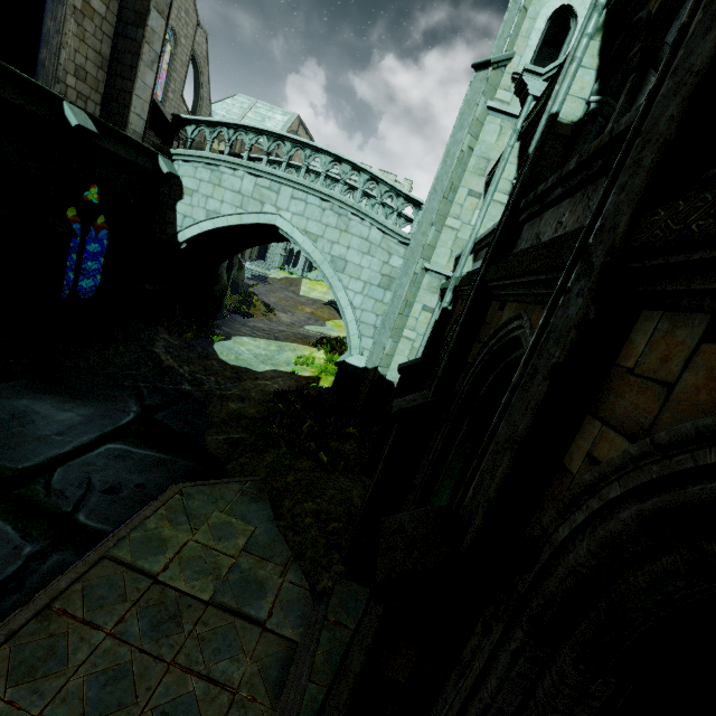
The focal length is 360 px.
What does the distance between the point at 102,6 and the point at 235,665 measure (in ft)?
55.9

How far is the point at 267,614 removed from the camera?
16.1ft

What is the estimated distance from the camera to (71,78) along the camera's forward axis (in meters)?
10.8

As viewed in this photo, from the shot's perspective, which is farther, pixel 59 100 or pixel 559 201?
pixel 59 100

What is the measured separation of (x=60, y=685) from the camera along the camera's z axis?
357 centimetres

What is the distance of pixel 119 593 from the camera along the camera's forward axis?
14.9 feet

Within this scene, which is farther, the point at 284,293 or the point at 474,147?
the point at 284,293

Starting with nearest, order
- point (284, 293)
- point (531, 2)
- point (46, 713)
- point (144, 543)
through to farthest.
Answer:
point (46, 713) < point (144, 543) < point (531, 2) < point (284, 293)

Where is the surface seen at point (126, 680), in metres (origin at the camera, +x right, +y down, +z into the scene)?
(-2.44, 3.40, 3.77)

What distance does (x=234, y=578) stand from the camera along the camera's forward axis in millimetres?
5219

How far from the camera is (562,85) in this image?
4.36 metres

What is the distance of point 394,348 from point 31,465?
29.9ft

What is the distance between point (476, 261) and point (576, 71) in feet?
12.0

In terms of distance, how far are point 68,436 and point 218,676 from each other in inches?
228

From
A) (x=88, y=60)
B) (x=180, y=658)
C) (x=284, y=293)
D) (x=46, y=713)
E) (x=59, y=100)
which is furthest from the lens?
(x=284, y=293)

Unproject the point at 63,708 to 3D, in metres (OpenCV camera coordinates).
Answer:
(-2.81, 3.34, 3.41)

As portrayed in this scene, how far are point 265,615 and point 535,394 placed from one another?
16.1 ft

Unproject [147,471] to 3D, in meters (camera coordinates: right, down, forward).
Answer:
(-4.23, 2.28, 7.18)

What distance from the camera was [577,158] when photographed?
3.14 meters

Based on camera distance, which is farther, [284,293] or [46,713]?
[284,293]

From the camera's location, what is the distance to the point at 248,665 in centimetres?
430

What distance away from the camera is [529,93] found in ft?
23.4

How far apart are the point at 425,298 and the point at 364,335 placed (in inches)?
93.6
